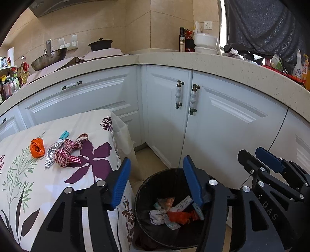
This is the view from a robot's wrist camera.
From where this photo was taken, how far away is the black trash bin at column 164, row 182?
38.0 cm.

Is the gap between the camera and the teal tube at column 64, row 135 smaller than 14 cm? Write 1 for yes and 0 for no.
0

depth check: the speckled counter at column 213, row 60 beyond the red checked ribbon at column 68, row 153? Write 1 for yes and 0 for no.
1

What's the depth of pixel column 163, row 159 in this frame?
81.6 cm.

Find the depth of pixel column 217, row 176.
42.4 cm.

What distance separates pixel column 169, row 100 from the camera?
54.5 cm.

